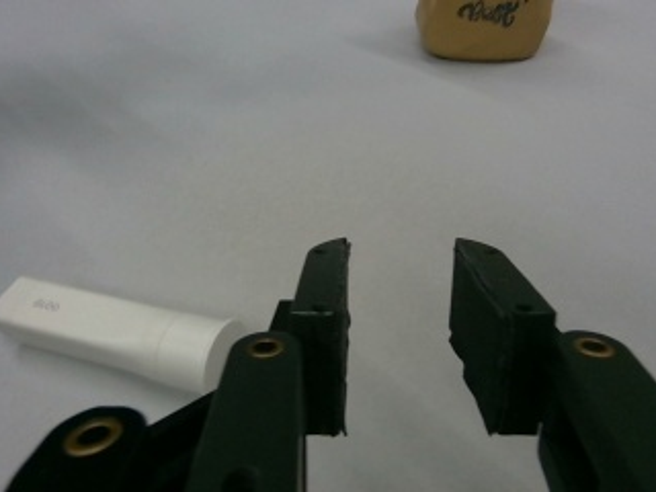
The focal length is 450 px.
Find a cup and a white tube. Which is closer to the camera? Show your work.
Cup: at (482, 25), depth ≈ 25.7 cm
White tube: at (107, 329), depth ≈ 14.3 cm
Compare the depths: 14.3 < 25.7
Closer to the camera: white tube
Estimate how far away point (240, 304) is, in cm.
17.4
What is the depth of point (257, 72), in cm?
28.9
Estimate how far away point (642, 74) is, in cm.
26.3
